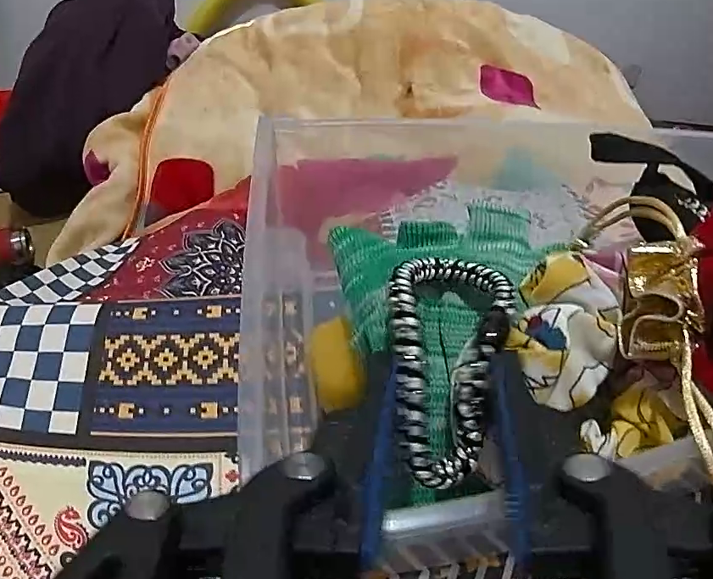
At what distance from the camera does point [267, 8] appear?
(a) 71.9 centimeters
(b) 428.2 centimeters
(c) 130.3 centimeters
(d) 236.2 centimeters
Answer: (c) 130.3 centimeters
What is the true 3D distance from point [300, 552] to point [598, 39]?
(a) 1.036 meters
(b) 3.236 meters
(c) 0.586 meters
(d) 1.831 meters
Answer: (d) 1.831 meters
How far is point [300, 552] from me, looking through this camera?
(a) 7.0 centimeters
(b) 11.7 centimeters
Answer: (a) 7.0 centimeters
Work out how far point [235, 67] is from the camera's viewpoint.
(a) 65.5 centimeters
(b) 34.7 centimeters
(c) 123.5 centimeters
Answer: (a) 65.5 centimeters
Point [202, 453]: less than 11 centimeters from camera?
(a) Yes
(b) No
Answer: (b) No
